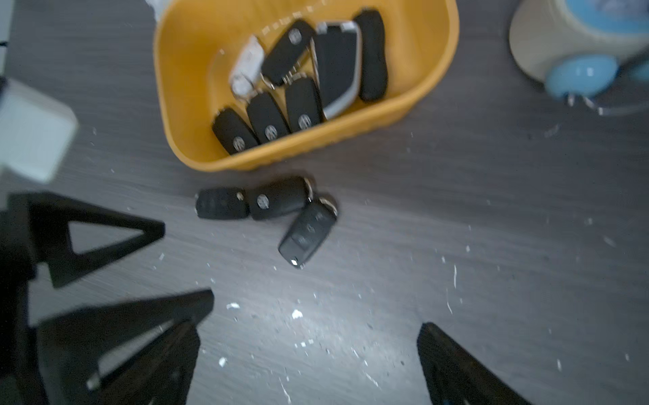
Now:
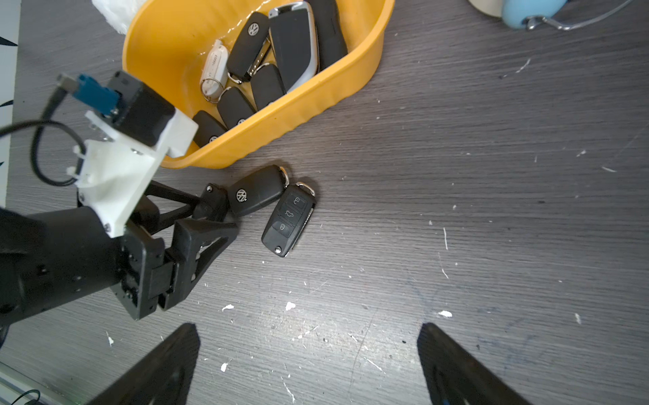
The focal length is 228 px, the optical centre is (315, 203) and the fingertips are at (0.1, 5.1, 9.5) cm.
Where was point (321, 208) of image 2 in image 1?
[340, 226]
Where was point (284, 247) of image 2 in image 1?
[300, 259]
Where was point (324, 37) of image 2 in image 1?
[368, 61]
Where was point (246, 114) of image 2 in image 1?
[276, 122]
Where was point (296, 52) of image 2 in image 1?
[339, 74]
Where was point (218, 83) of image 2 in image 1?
[249, 82]
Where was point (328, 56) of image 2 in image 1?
[369, 82]
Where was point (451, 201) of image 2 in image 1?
[465, 243]
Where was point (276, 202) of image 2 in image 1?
[297, 213]
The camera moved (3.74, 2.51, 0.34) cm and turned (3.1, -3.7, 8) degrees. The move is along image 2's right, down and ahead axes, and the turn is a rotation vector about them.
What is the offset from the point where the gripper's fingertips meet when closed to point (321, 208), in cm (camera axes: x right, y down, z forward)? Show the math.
In image 1: (340, 226)
Lens distortion: small
Without the rotation = (340, 226) rotated by (-3.1, 3.7, -8) degrees = (359, 234)
Shift in x = 359 - 321 = 38 px
Pixels from centre = 359 - 315 = 44 px
Depth = (focal length * move right - pixels from centre * move ahead) / shift = (228 * 3.74 - 44 * 0.34) / 38 = (852.72 - 14.96) / 38 = 837.76 / 38 = 22.0 cm
Right of the camera = (x - centre x) * depth / focal length = (321 - 315) * 22.0 / 228 = 0.6 cm
Down from the camera = (y - centre y) * depth / focal length = (208 - 203) * 22.0 / 228 = 0.5 cm
Offset = (right, down, depth) - fingertips = (0.6, 0.5, 22.0) - (0.1, 5.1, 9.5) = (0.5, -4.6, 12.5) cm
If I closed now, would that point be between the fingertips? no
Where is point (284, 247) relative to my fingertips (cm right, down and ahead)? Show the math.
In image 1: (300, 259)
Lens distortion: small
Without the rotation = (300, 259) rotated by (-3.1, 3.7, -8) degrees = (323, 273)
Shift in x = 323 - 284 = 39 px
Pixels from centre = 323 - 315 = 8 px
Depth = (focal length * move right - pixels from centre * move ahead) / shift = (228 * 3.74 - 8 * 0.34) / 39 = (852.72 - 2.72) / 39 = 850 / 39 = 21.8 cm
Right of the camera: about -2.9 cm
Down from the camera: about 4.0 cm
Offset = (right, down, depth) - fingertips = (-2.9, 4.0, 21.8) - (0.1, 5.1, 9.5) = (-3.0, -1.1, 12.3) cm
If I closed now, would that point be between the fingertips? no
